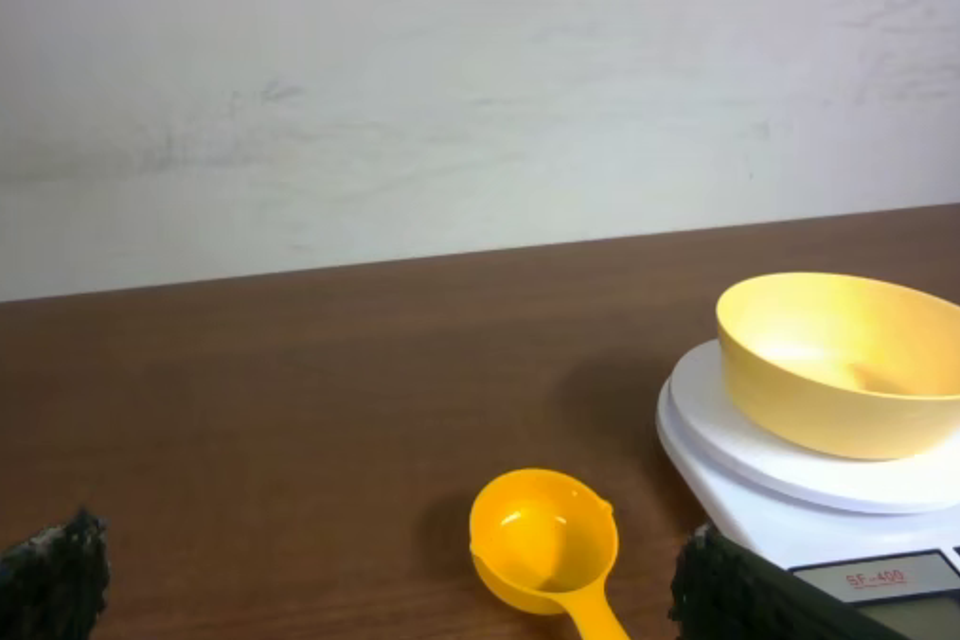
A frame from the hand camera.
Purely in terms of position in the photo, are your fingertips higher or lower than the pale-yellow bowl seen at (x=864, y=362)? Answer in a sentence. In the photo, the fingertips appear lower than the pale-yellow bowl seen at (x=864, y=362).
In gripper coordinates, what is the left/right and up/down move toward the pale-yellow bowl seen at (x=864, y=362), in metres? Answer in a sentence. In the tool frame, pointing the fingers straight at the pale-yellow bowl seen at (x=864, y=362) calls for a shift of 0.257 metres right and 0.086 metres down.
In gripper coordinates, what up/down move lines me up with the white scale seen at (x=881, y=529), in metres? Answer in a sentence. In the end effector's frame, the vertical correction needed to align with the white scale seen at (x=881, y=529) is 0.119 metres down.
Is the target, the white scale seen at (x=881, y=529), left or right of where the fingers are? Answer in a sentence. Relative to my fingers, the white scale seen at (x=881, y=529) is on my right.
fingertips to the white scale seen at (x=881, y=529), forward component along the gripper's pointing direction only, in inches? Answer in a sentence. In the pointing direction, the distance still to close between the jaws and the white scale seen at (x=881, y=529) is 5.2 inches.
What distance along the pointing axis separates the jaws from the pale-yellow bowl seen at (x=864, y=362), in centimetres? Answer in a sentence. The forward offset of the pale-yellow bowl seen at (x=864, y=362) from the gripper's fingertips along the gripper's pointing direction is 22.7 centimetres.
